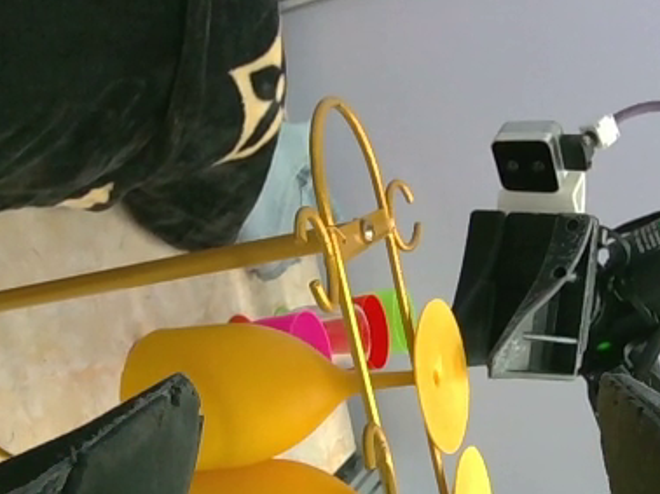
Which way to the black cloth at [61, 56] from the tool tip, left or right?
left

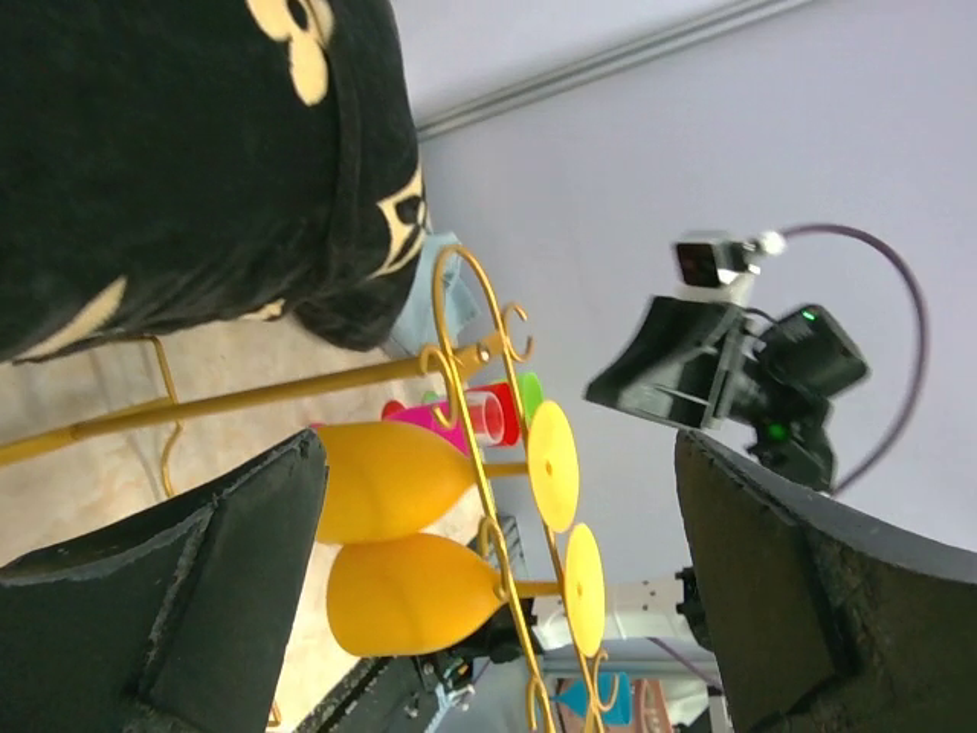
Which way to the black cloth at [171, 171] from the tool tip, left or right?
left

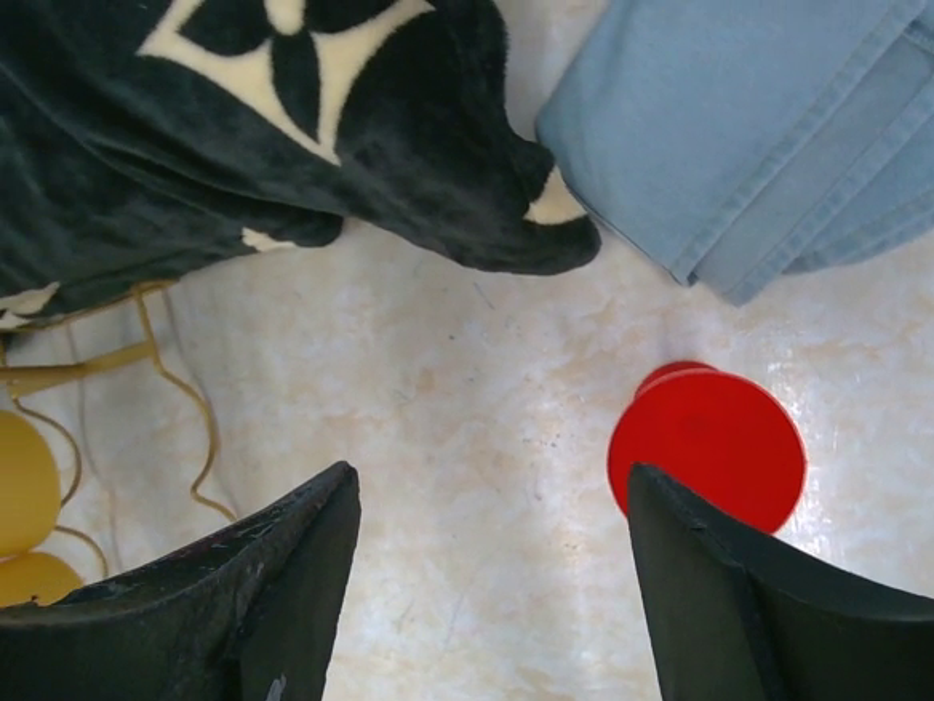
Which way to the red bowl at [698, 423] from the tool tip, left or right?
right

